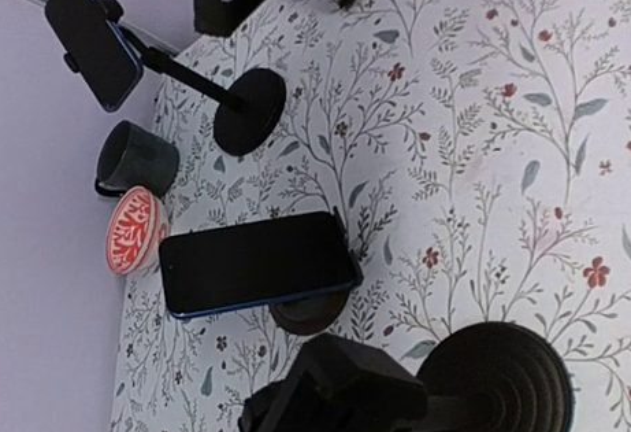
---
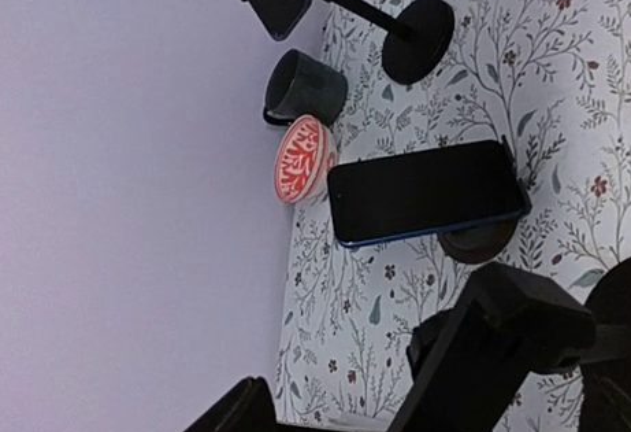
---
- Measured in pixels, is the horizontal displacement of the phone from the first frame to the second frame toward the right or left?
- Right
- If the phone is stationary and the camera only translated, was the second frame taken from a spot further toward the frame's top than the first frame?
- No
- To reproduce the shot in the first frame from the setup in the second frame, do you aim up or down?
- Up
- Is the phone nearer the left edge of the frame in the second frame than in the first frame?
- No
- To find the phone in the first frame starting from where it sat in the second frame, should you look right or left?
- Left
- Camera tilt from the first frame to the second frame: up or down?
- Down
